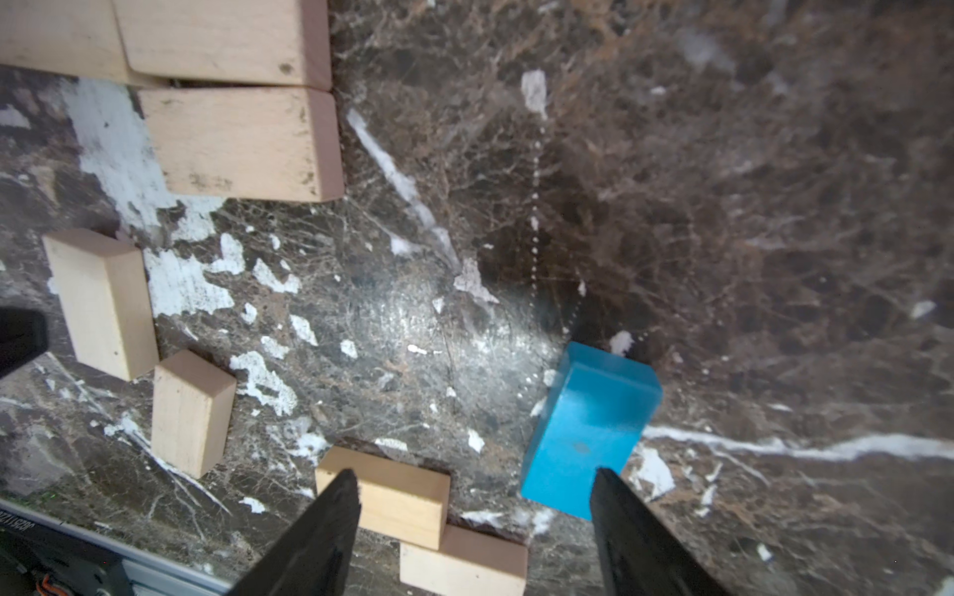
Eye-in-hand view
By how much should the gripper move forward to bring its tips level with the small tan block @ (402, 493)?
Looks like 3.1 cm.
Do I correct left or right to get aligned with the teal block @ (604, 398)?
Should be right.
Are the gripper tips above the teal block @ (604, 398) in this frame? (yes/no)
No.
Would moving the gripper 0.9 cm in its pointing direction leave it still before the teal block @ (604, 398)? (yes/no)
Yes
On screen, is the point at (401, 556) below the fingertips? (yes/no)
Yes.
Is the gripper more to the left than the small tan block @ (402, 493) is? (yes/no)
No
